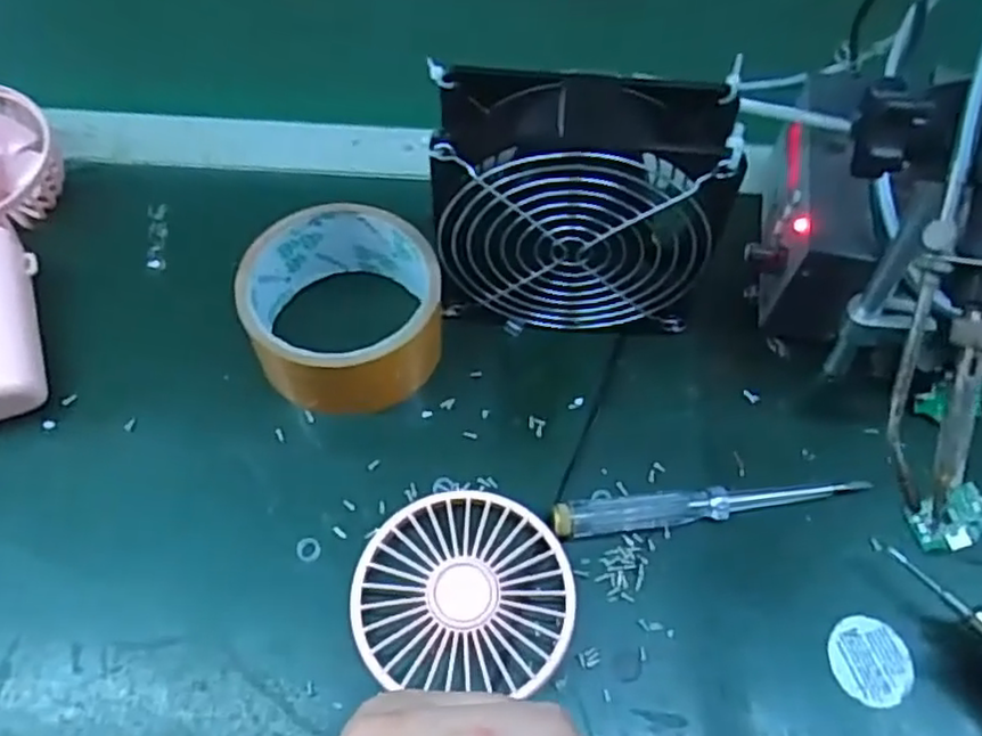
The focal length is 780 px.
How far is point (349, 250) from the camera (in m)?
0.34
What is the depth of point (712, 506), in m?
0.33
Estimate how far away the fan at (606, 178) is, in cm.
34.6
